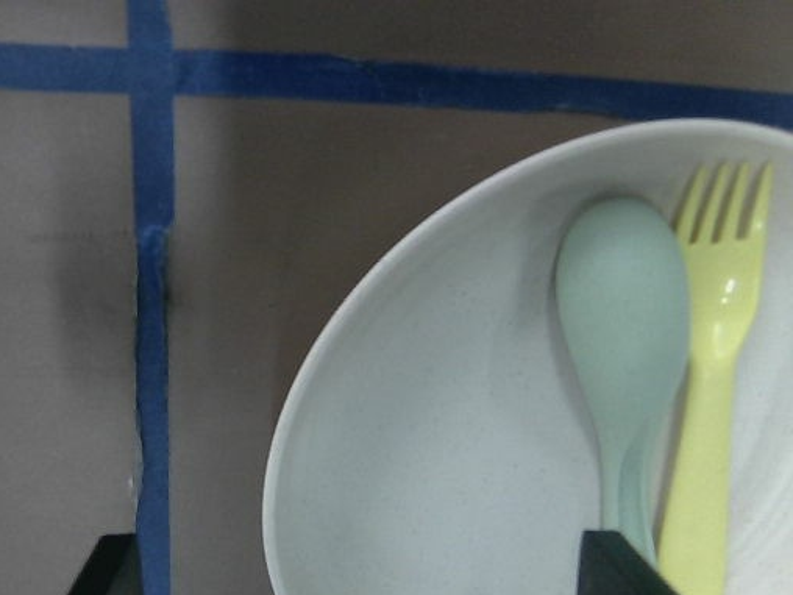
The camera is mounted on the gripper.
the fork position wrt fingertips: Right by 4 inches, up by 3 inches and forward by 2 inches
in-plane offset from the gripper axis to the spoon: Right by 3 inches and up by 2 inches
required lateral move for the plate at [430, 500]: Right
